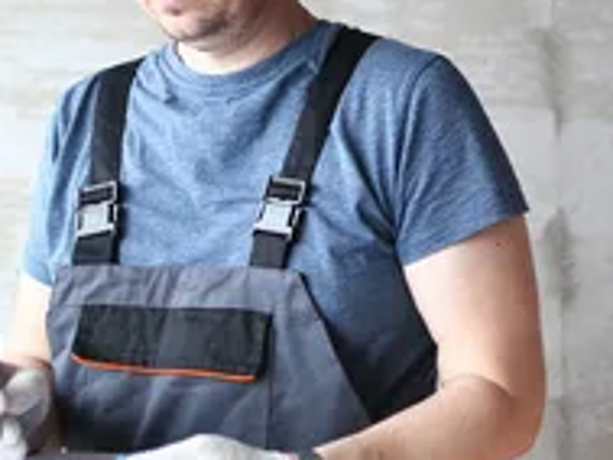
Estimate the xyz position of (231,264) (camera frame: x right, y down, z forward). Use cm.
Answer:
(-8, 4, 153)

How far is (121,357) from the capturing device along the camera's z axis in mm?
1583

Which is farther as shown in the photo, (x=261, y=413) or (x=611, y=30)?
(x=611, y=30)

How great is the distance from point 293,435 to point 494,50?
51.9 inches

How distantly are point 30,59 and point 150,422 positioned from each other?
1.23 m

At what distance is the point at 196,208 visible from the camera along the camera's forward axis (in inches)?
62.5

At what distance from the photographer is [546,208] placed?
8.54 ft

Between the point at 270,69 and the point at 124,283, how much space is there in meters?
0.31

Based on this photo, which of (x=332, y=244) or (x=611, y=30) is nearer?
(x=332, y=244)

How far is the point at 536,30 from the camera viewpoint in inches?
103

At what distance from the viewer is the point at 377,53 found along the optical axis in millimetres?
1559

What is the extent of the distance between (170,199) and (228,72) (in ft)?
0.56

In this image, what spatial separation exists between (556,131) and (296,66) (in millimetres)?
1137

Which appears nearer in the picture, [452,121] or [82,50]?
[452,121]

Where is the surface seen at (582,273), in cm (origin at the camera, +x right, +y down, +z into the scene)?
(56, 9, 261)

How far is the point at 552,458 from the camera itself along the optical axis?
262 centimetres

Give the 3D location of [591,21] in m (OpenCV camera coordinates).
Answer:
(0.58, -0.43, 2.61)

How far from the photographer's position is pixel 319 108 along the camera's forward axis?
1.53 m

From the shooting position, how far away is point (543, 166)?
2605 millimetres

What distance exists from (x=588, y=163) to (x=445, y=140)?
1190 millimetres

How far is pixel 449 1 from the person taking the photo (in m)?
2.61
